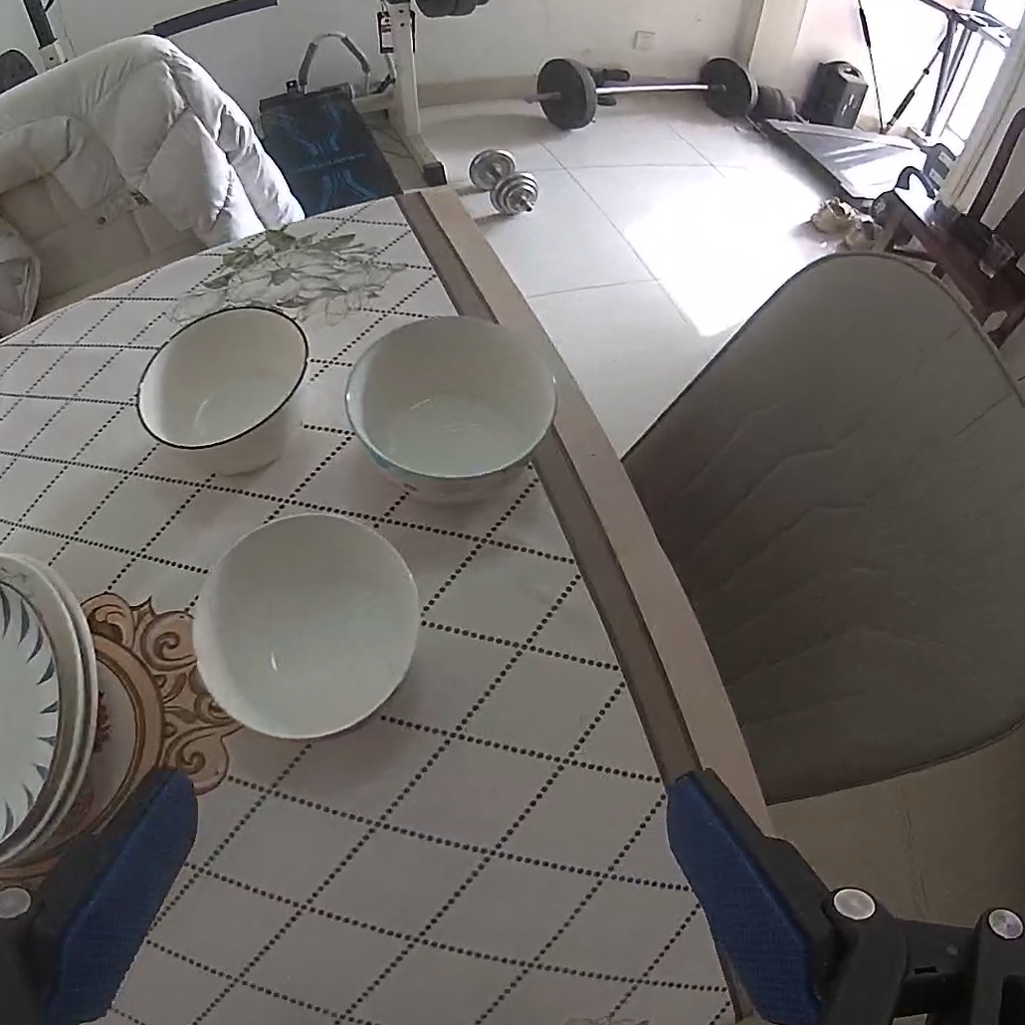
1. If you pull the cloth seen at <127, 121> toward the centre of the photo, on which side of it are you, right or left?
right
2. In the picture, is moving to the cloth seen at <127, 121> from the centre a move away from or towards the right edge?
away from
